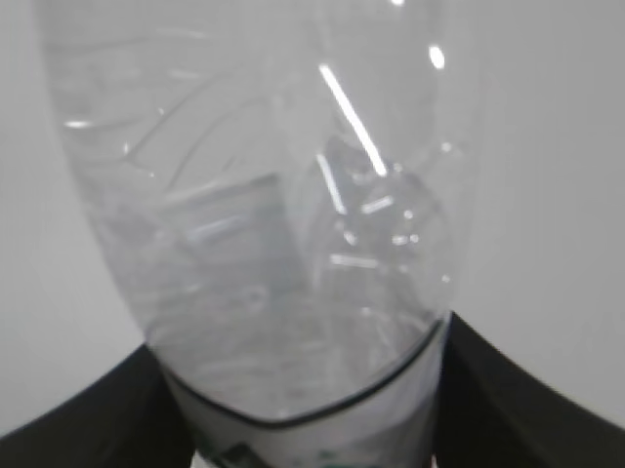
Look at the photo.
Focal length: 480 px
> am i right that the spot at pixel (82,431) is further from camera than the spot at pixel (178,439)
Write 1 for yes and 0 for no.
0
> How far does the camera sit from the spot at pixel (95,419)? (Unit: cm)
7.0 cm
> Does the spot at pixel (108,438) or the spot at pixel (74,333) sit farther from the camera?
the spot at pixel (74,333)
